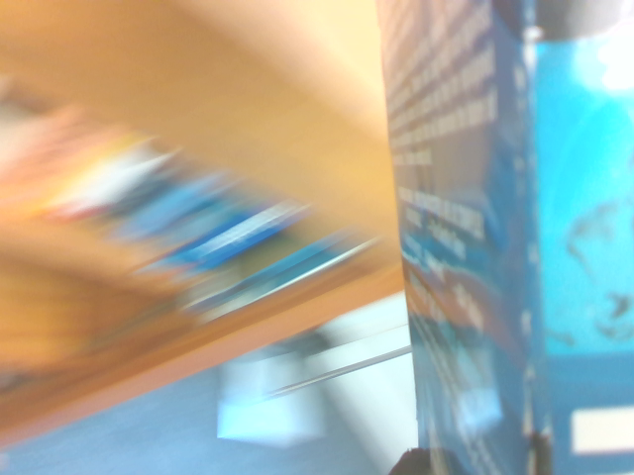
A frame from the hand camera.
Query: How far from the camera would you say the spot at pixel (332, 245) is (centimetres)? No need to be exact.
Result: That's 42 centimetres.
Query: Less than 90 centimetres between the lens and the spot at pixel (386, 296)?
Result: yes
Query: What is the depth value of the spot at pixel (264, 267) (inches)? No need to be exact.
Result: 18 inches.
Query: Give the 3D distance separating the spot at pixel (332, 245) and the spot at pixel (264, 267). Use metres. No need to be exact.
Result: My estimate is 0.06 metres.
